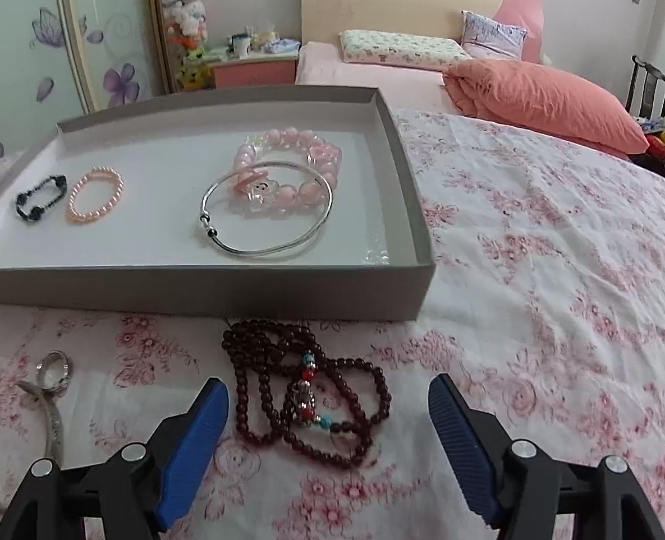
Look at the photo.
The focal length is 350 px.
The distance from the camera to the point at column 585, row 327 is 5.6 inches.
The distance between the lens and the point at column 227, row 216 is 7.4 inches.
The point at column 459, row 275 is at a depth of 6.5 inches.
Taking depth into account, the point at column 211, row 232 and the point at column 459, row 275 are 5.0 inches apart.
